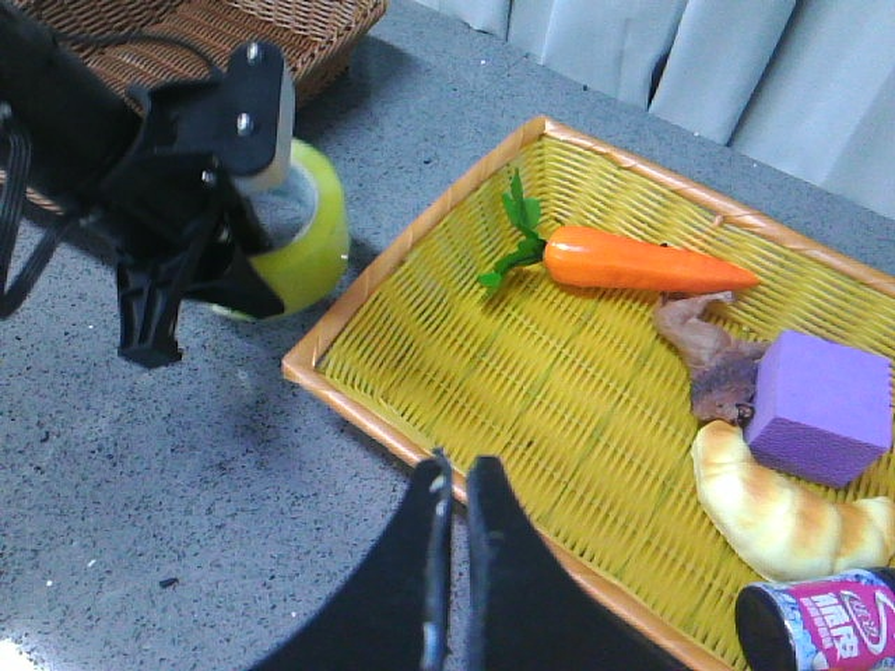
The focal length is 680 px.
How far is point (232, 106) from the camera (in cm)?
28.0
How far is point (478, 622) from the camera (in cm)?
7.1
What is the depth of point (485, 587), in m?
0.076
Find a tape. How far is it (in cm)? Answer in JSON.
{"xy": [305, 238], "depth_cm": 38.7}
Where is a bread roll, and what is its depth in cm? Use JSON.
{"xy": [783, 510], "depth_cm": 35.5}
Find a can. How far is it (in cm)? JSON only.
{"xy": [818, 621], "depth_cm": 31.0}
